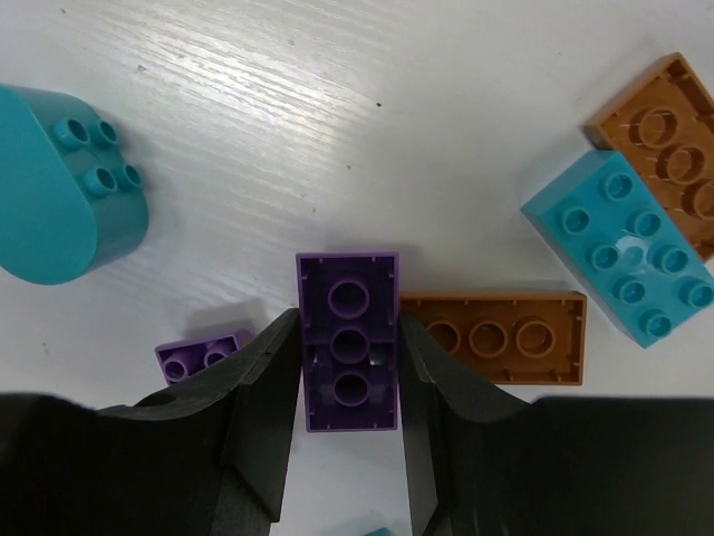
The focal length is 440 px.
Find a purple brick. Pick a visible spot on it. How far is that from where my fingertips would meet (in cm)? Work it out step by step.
Where the fingertips would meet: at (349, 321), depth ≈ 14.9 cm
Purple brick: at (348, 290), depth ≈ 14.1 cm
Forward = object depth − fingertip depth = 14.1 − 14.9 = -0.8 cm
Right of the fingertips ≈ 0.0 cm
Down from the fingertips ≈ -1.1 cm
Distance = √(forward² + right² + down²) = √((-0.8)² + 0.0² + (-1.1)²) = 1.4 cm
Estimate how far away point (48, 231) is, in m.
0.133
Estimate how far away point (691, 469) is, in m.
0.030
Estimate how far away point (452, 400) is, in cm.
7.5
